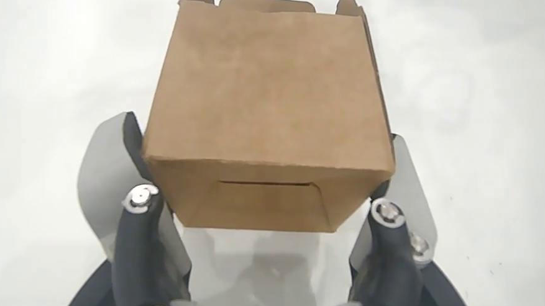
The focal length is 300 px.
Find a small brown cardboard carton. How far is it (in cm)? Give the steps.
Location: (267, 93)
Opposite edges: (153, 101), (386, 112)
Apparent size = sqrt((386 - 153)**2 + (112 - 101)**2) = 233 px
Actual size ~ 7.5 cm
Distance = focal length * actual size / apparent size = 300 * 7.5 / 233 = 9.7 cm
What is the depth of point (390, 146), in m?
0.091
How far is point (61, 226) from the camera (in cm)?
15.0
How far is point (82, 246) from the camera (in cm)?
14.6
